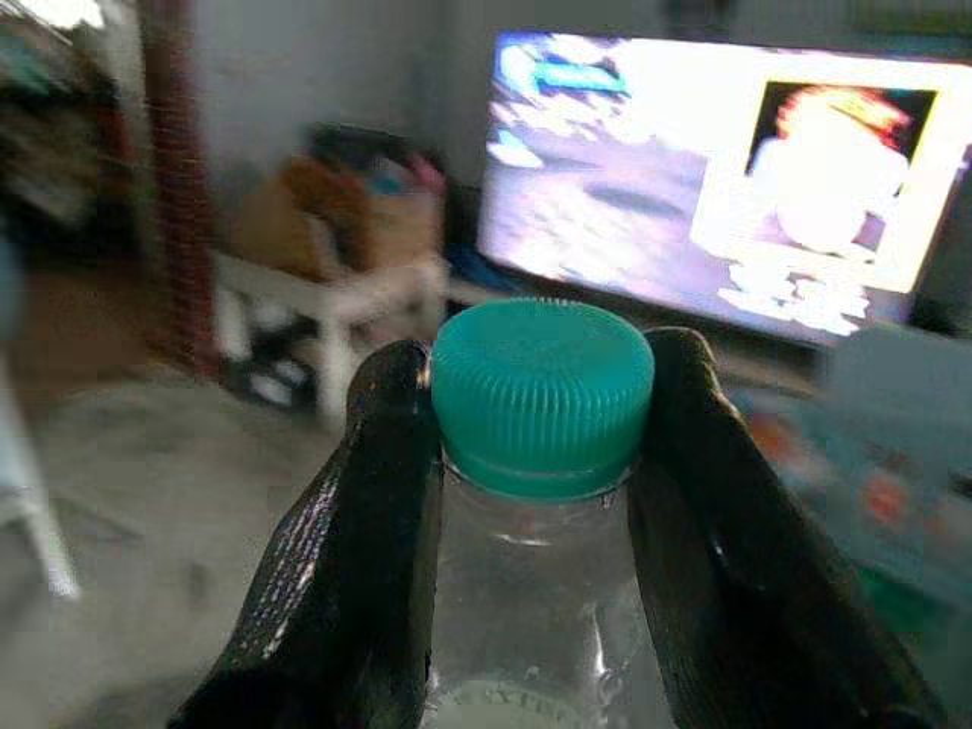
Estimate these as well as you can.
Looking at the ribbed teal cap at pixel <541, 380>, how wide is it? Give it in inches. Tell me briefly.
The ribbed teal cap at pixel <541, 380>: about 1.1 inches.

Estimate the distance between the camera and the ribbed teal cap at pixel <541, 380>. Give it in inches. Answer in a sentence.
The depth is 2.9 inches.

